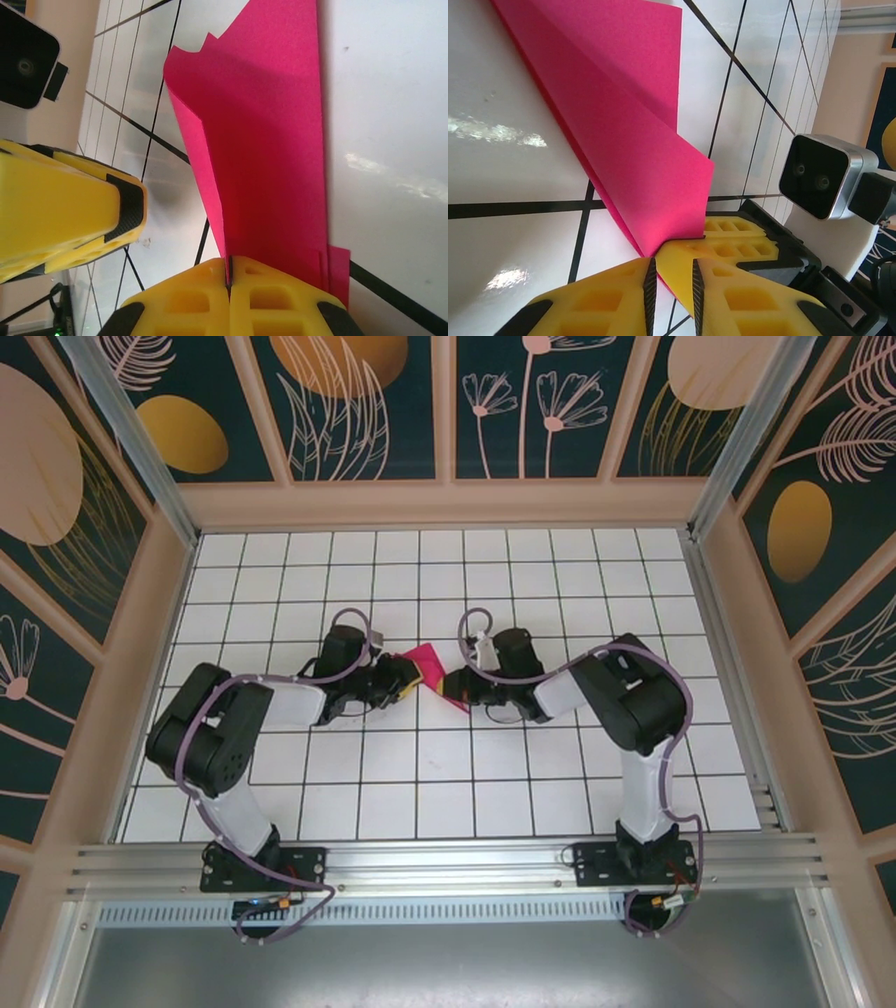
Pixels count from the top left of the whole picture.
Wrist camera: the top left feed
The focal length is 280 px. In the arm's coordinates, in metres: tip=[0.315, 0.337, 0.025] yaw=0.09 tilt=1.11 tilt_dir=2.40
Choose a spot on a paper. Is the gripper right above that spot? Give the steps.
Paper: at (273, 154)
Spot straight below the gripper: (260, 270)
Offset right in the image: about 0.017 m
Offset up in the image: about 0.040 m
Image right, in the arm's axes = (cos(yaw), sin(yaw)) = (cos(0.09), sin(0.09)) = (0.996, 0.090)
Image up, in the arm's axes = (-sin(yaw), cos(yaw)) = (-0.090, 0.996)
Move = offset right * image right + offset up * image up = 0.017 * (0.996, 0.090) + 0.040 * (-0.090, 0.996) = (0.013, 0.041) m
Target = tip + move = (0.315, 0.337) + (0.013, 0.041) = (0.328, 0.378) m
Length of the move = sqrt(0.013^2 + 0.041^2) = 0.043 m
Lined up (within 0.02 m)? 0.043 >= 0.02, so no
